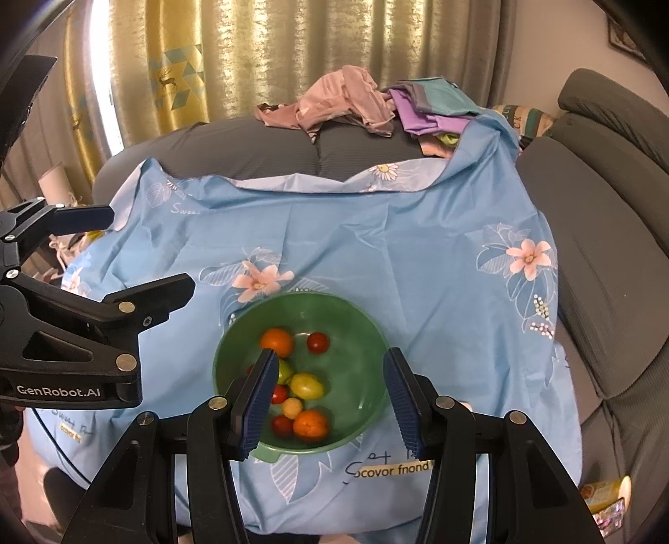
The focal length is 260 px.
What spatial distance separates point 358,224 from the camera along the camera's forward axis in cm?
52.4

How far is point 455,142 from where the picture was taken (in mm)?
514

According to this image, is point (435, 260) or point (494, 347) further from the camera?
point (435, 260)

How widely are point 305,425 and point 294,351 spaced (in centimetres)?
11.5

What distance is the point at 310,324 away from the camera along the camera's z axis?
1.176 ft

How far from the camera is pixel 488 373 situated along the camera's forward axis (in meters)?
0.338

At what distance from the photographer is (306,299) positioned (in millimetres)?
341

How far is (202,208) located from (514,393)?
788 mm

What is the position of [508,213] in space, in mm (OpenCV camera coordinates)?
(428, -180, 504)

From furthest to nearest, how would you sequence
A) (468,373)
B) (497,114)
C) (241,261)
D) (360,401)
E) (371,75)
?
(371,75) → (497,114) → (241,261) → (468,373) → (360,401)

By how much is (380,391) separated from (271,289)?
22.9cm

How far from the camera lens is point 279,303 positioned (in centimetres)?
33.7

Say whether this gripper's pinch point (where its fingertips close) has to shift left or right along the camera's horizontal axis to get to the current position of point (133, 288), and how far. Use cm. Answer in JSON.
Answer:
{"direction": "left", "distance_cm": 8.5}

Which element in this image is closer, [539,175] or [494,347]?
[494,347]

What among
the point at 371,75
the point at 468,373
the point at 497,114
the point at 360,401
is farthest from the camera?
the point at 371,75

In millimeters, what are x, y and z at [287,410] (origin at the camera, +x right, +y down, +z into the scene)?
(-56, 150, 286)

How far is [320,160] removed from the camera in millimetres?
610

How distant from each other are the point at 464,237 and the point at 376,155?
29.7cm

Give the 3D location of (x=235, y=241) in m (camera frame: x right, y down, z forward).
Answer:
(-0.210, -0.098, 0.520)

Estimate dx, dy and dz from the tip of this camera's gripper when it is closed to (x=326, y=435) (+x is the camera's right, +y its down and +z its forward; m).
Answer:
(-0.009, 0.134, 0.133)

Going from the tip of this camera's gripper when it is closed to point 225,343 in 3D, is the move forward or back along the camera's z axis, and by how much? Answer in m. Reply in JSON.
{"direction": "forward", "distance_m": 0.160}

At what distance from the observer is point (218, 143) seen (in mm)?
557

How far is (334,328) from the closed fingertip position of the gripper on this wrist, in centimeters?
22.5

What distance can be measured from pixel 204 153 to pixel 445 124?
608mm

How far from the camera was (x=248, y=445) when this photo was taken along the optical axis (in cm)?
6.8

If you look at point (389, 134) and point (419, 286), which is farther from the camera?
point (389, 134)

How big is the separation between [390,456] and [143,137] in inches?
52.83
